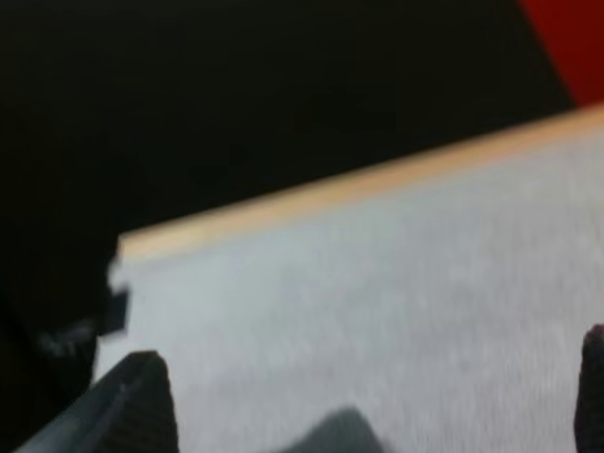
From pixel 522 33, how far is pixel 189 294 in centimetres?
48.7

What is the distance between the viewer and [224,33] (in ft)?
2.923

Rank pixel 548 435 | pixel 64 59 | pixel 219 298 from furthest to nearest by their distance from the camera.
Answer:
pixel 64 59 → pixel 219 298 → pixel 548 435

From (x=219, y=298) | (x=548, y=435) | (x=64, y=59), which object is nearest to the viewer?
(x=548, y=435)

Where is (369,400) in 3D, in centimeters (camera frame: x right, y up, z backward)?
(4.6, -11.9, -54.6)

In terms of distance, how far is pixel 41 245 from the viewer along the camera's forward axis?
1.066 metres

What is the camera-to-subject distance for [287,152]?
3.239 ft

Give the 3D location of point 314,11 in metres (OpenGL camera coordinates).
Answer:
(0.014, 0.241, -0.882)

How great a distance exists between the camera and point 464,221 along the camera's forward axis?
0.683 metres

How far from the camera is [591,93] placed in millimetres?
933

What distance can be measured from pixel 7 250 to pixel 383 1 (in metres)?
0.587

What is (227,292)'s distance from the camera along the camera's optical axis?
0.678 meters

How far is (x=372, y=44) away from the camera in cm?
90.7

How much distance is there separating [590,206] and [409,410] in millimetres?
253

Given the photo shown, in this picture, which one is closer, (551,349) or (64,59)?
(551,349)

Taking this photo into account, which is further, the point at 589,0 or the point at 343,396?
the point at 589,0

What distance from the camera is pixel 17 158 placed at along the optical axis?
0.990 meters

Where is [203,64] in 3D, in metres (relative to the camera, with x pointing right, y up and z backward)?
(-0.113, 0.186, -0.913)

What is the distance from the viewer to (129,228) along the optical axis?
104.9 cm

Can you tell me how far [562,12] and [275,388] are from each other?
22.27 inches

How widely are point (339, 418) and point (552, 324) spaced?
16.3 centimetres

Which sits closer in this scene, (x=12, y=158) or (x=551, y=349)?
(x=551, y=349)

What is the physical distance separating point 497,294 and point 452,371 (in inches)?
3.16
